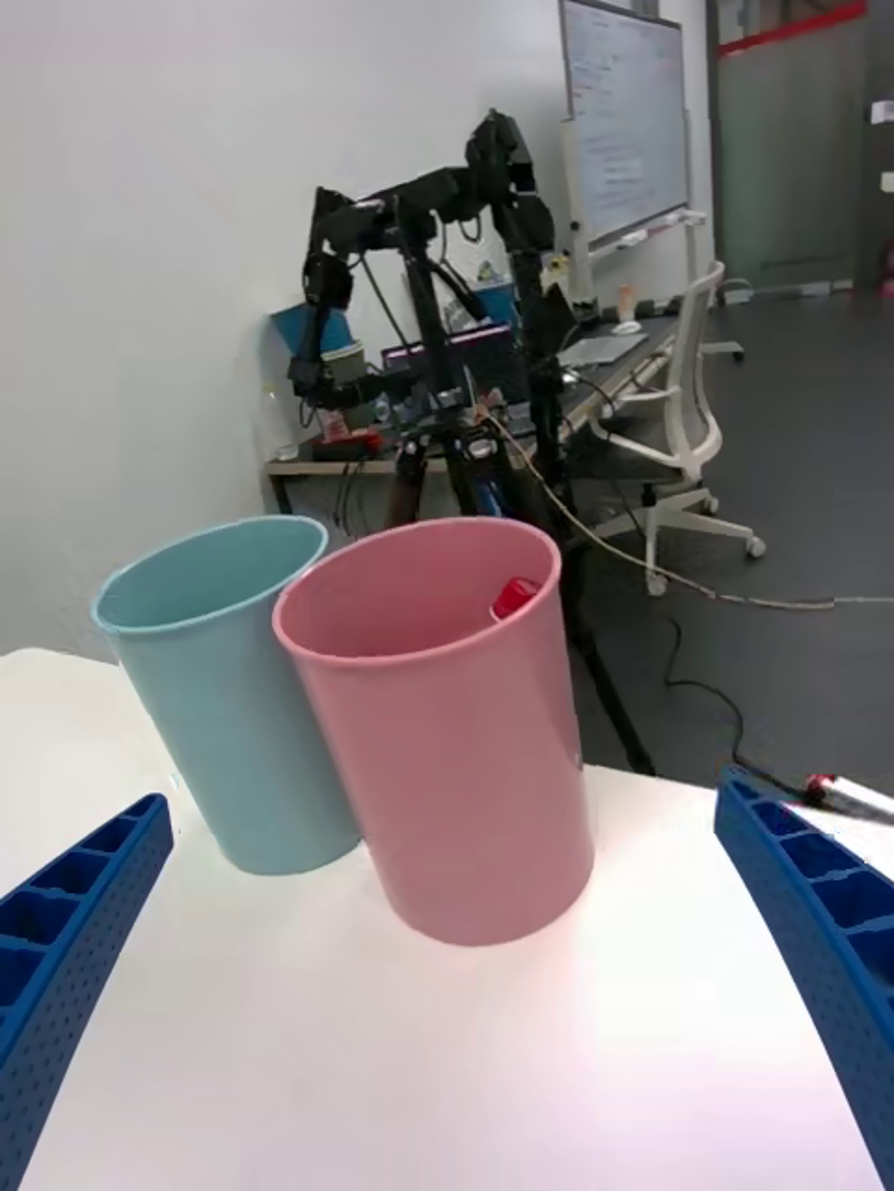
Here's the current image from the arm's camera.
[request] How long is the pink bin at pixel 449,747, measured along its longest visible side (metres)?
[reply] 0.268m end to end.
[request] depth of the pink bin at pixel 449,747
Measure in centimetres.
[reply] I'd estimate 36.9cm.
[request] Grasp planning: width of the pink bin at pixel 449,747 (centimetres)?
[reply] Around 13.8cm, I'd say.
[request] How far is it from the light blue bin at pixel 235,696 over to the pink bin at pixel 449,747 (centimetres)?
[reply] I'd say 16.1cm.
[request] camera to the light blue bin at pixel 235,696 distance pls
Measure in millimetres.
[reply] 459mm, roughly.
